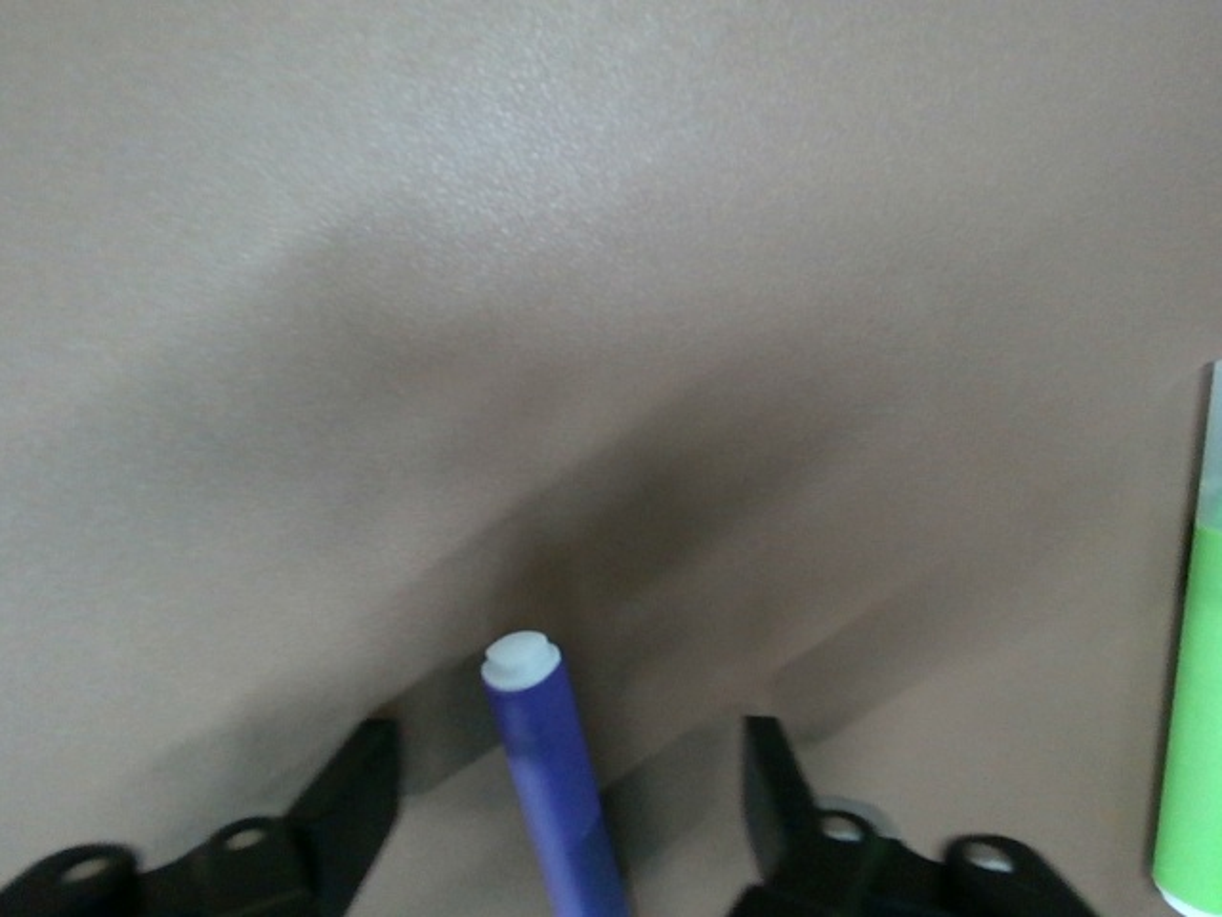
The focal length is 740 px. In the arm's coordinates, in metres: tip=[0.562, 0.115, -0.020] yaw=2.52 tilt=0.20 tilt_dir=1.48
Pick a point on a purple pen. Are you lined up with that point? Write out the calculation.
Purple pen: at (556, 784)
Where the gripper would land: (570, 746)
Gap right in the picture ≈ -0.004 m
Gap up in the picture ≈ 0.008 m (measured parallel to the ground, though from here the point appears below the landing spot)
Picture right, in the arm's axes = (cos(yaw), sin(yaw)) = (cos(2.52), sin(2.52)) = (-0.813, 0.582)
Picture up, in the arm's axes = (-sin(yaw), cos(yaw)) = (-0.582, -0.813)
Move = gap right × picture right + gap up × picture up = -0.004 × (-0.813, 0.582) + 0.008 × (-0.582, -0.813) = (-0.001, -0.009) m
Target = tip + move = (0.562, 0.115) + (-0.001, -0.009) = (0.561, 0.106) m
Distance to move = √((-0.001)² + (-0.009)²) = 0.009 m
Lined up (within 0.02 m)? 0.009 < 0.02, so yes
